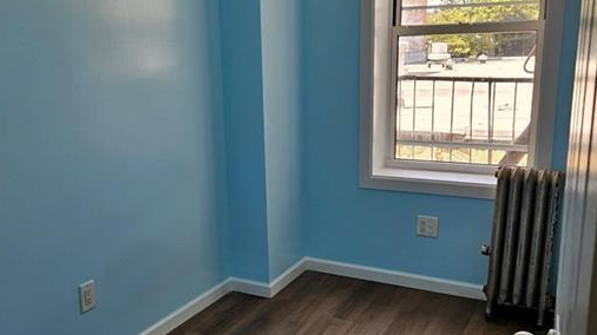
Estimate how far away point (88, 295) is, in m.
2.320
